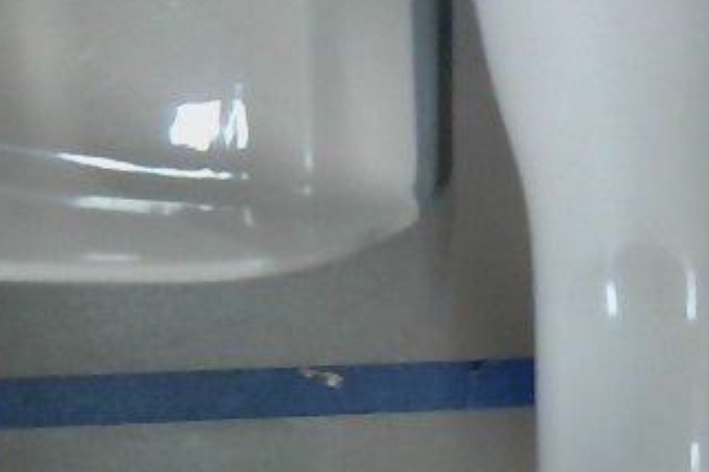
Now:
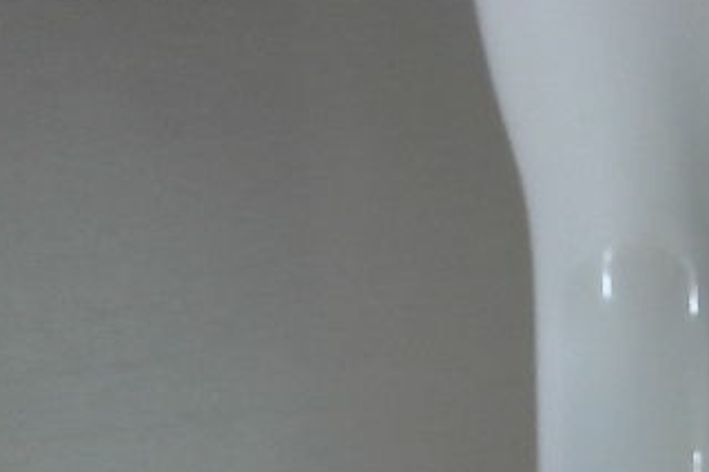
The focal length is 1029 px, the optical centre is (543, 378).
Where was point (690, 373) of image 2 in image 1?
moved
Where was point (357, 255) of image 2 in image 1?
out of view
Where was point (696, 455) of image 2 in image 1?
moved
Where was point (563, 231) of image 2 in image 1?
moved
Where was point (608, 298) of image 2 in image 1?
moved
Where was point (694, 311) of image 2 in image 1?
moved
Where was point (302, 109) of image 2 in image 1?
out of view
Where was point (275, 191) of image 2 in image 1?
out of view
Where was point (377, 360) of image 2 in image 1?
out of view
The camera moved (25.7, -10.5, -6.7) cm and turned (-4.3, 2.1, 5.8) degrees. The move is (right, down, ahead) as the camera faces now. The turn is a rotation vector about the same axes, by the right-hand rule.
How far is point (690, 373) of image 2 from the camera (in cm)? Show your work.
Match in image 1: it moved, so can't triangulate
Depth by eye ≈ 12.0 cm
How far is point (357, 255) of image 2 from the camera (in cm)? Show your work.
Match in image 1: out of view, so can't triangulate
Depth by eye ≈ 24.9 cm
